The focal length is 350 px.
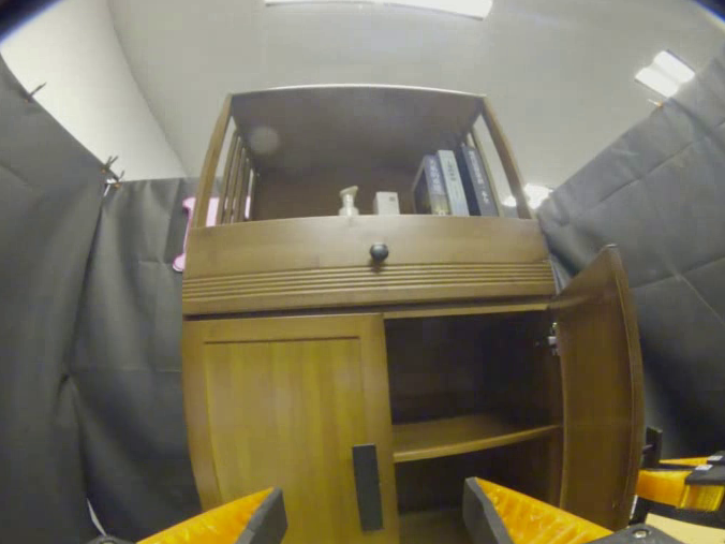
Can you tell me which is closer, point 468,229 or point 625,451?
point 625,451

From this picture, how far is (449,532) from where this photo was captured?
20.18 inches

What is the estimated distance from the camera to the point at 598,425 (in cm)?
32.5

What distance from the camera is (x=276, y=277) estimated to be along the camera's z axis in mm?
478

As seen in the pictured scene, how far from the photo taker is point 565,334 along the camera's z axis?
0.445 metres

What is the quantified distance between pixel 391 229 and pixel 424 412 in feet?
1.674

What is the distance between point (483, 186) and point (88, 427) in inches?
54.69

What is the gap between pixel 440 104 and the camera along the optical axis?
2.368ft

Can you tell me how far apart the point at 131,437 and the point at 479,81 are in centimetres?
253.8

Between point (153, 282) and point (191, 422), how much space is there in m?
0.786

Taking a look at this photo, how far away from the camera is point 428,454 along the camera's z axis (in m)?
0.414

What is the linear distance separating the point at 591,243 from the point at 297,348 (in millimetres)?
1396

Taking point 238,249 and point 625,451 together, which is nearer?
point 625,451

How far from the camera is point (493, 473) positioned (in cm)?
65.0

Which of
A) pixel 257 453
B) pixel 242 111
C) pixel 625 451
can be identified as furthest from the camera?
pixel 242 111

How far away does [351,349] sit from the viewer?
437mm

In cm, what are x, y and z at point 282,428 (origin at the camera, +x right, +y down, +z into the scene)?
(-10.2, 21.9, 37.9)

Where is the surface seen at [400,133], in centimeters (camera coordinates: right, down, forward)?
(9.6, -41.2, 82.8)

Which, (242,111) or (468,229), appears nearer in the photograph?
(468,229)

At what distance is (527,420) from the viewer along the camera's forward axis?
1.791ft

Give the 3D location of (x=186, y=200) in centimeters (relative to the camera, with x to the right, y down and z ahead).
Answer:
(-63.1, -31.4, 110.8)

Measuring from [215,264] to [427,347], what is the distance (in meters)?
0.537

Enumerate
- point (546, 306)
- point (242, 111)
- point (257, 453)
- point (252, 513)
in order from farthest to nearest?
point (242, 111) > point (546, 306) > point (257, 453) > point (252, 513)
